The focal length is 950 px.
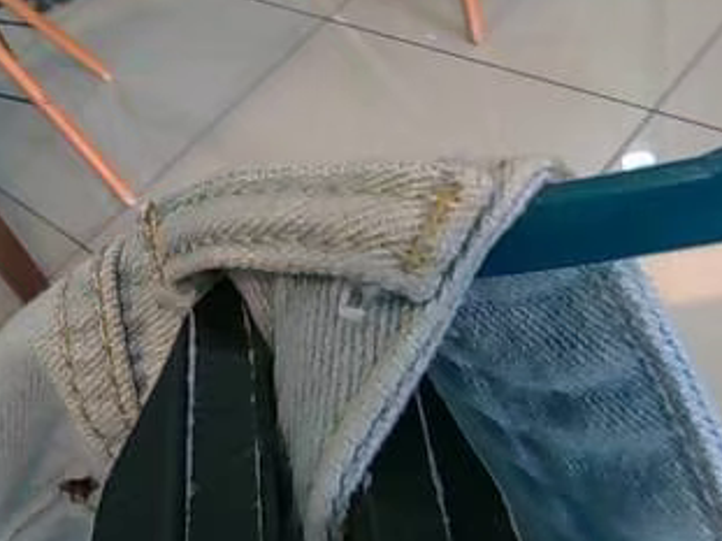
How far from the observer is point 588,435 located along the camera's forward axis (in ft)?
0.352

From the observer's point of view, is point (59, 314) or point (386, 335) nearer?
point (386, 335)

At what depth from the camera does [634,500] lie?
112 millimetres

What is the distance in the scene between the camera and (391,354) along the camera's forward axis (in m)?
0.076

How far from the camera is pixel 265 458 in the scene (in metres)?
0.075

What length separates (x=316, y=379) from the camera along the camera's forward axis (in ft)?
0.260

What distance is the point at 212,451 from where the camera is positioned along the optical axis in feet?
0.243

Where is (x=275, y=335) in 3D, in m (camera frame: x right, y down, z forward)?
(-0.008, 0.006, 0.086)

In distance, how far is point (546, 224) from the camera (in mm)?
83

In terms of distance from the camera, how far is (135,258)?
0.360ft

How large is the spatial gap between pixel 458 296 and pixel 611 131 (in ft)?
3.783

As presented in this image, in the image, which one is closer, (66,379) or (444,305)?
(444,305)

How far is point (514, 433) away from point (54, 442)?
0.055 metres

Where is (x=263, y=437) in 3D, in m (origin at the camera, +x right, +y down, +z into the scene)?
(-0.008, 0.013, 0.076)

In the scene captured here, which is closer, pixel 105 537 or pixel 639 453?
pixel 105 537

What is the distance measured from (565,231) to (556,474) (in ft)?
0.133

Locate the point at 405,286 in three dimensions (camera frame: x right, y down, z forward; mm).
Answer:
(3, 1, 77)

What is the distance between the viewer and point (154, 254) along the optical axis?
106mm

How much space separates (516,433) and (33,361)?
0.188 feet

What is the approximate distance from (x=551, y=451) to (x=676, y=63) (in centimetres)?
119.2
